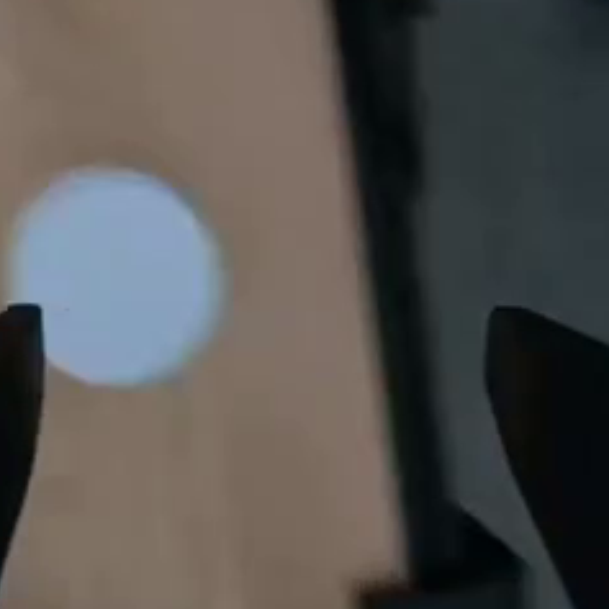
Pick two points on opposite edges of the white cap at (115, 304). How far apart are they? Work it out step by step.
Actual span ≈ 4.6 cm
Edges: (115, 168), (115, 386)
Span in pixels = 386 − 168 = 218 px
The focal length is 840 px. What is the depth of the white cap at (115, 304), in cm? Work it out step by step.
Depth = focal length × actual span / span in pixels = 840 × 4.6 / 218 = 17.7 cm
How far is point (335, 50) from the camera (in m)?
0.275
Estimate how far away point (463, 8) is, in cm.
113.9
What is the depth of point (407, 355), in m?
0.282
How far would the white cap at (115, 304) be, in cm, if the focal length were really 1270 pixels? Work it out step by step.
Depth = focal length × actual span / span in pixels = 1270 × 4.6 / 218 = 26.8 cm
